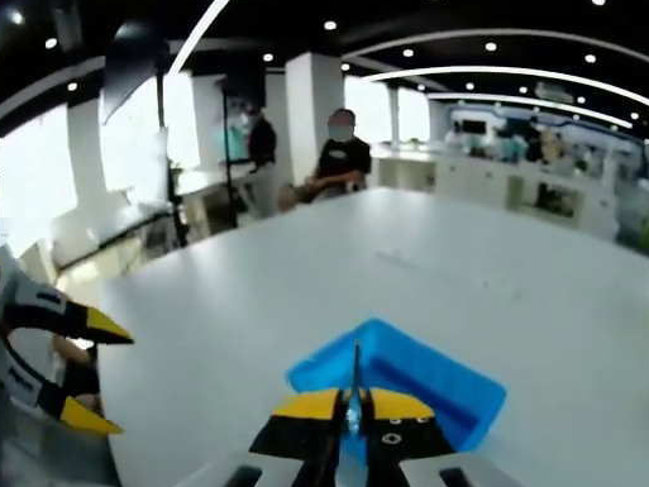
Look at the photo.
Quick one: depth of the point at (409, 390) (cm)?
I'd say 24.5 cm.
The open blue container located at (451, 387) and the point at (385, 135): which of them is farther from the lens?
The point at (385, 135), I'd say.
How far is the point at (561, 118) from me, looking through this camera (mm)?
Estimated at 3101 mm.
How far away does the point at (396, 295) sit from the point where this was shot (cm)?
42.1 cm from the camera.
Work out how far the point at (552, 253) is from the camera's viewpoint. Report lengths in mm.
Roughly 486 mm.
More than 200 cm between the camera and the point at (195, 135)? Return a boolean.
true
